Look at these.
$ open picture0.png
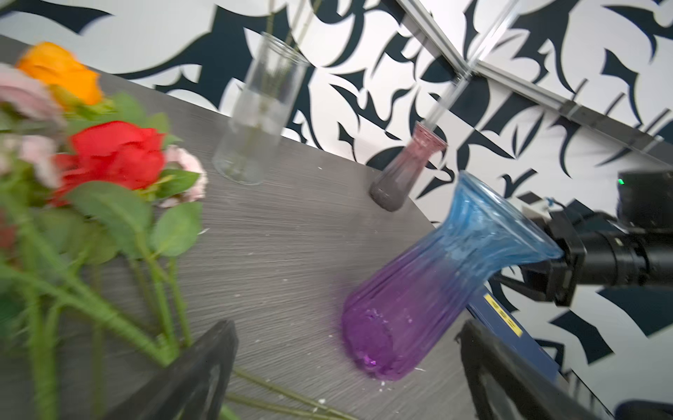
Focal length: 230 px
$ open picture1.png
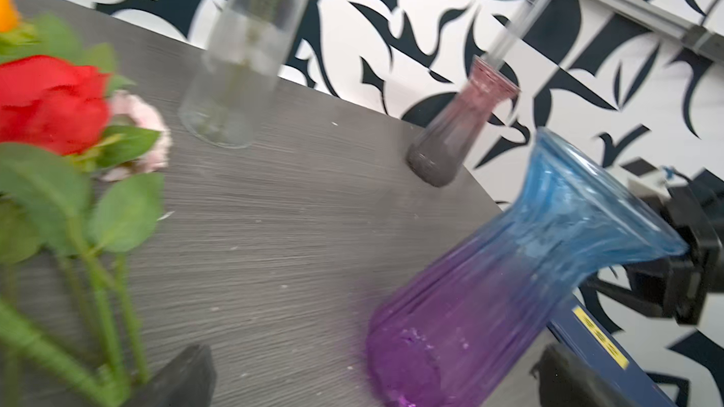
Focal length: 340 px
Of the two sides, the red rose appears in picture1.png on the left.
